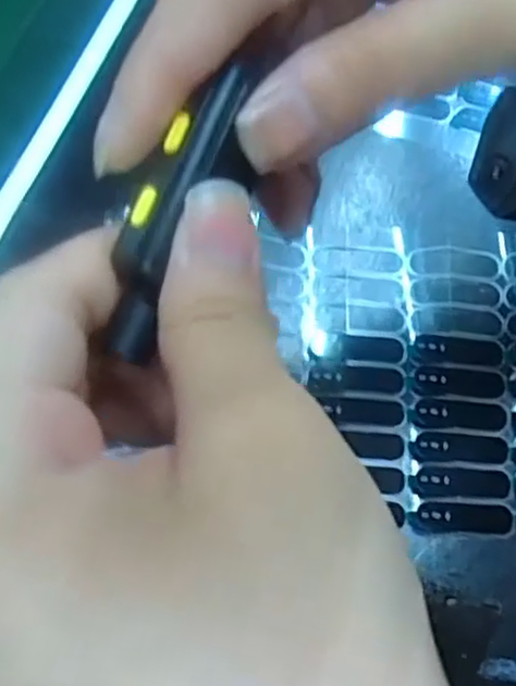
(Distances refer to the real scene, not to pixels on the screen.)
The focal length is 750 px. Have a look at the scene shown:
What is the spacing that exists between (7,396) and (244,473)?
1.26 inches

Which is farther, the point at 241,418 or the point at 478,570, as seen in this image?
the point at 478,570

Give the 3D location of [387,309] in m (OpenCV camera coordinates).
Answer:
(0.053, -0.014, 0.303)

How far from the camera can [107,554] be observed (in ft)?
0.286

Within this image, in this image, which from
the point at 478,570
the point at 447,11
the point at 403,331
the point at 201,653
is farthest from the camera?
the point at 403,331

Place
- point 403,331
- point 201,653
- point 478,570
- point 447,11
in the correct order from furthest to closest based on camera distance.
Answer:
point 403,331
point 478,570
point 447,11
point 201,653

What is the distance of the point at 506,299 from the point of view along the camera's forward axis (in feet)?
0.996

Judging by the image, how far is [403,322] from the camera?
30.1cm

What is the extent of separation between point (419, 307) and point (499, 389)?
0.046m

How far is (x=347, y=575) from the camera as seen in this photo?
0.094m

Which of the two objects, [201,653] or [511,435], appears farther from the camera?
[511,435]

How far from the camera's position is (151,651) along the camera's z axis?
0.085m

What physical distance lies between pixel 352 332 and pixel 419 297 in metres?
0.033

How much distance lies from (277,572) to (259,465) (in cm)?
1.3

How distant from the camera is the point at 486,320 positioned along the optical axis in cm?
30.1

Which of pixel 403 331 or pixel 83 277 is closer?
pixel 83 277

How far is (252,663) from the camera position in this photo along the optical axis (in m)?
0.085

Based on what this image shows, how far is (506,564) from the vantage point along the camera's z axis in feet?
0.881

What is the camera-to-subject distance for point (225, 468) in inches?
3.71

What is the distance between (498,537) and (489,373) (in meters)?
0.064

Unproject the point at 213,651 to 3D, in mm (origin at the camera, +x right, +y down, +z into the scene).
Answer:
(-5, 35, 85)

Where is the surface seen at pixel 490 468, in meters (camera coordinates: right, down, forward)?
(0.089, 0.048, 0.279)
